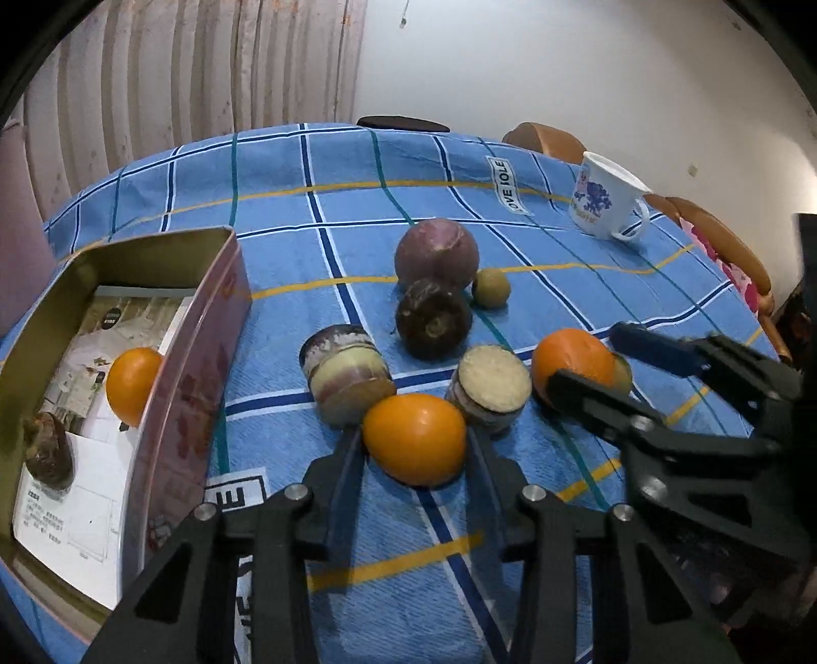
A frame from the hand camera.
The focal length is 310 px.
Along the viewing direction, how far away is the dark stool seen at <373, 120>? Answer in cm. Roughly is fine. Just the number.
162
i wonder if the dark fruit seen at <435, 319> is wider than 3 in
No
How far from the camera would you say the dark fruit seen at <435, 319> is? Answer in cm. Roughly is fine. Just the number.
15
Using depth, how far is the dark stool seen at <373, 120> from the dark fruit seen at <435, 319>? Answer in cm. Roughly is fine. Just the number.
210
